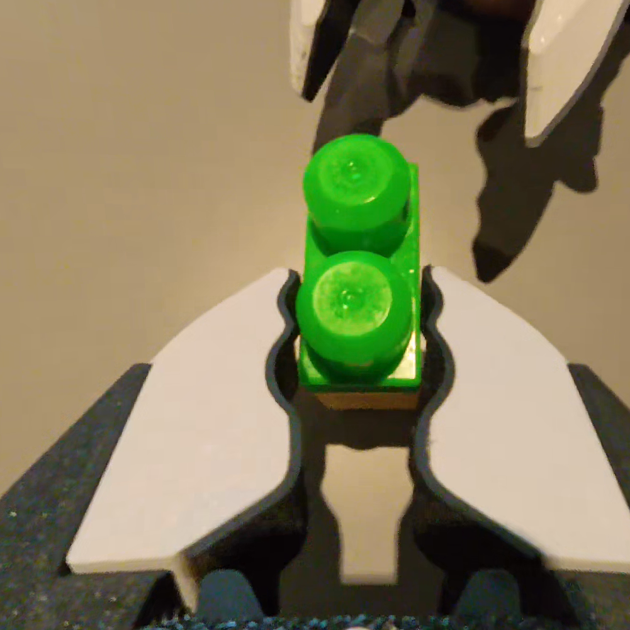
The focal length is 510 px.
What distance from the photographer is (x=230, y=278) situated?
20.0cm

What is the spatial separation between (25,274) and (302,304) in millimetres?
141

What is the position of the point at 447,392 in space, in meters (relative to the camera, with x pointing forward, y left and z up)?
(0.086, -0.024, -0.014)

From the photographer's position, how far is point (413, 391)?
128mm

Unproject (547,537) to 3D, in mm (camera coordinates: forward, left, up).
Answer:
(63, -30, -29)

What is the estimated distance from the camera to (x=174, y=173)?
0.21m

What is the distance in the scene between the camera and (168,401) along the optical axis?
0.291ft

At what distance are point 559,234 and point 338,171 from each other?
0.384 ft

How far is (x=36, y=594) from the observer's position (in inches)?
2.44

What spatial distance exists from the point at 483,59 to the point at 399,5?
0.06m

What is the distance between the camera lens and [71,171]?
219 millimetres

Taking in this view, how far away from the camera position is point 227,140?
0.22 m

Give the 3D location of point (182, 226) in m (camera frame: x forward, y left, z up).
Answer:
(0.208, 0.051, 0.035)

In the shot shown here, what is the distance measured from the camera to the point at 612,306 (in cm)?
18.3

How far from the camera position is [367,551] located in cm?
16.6
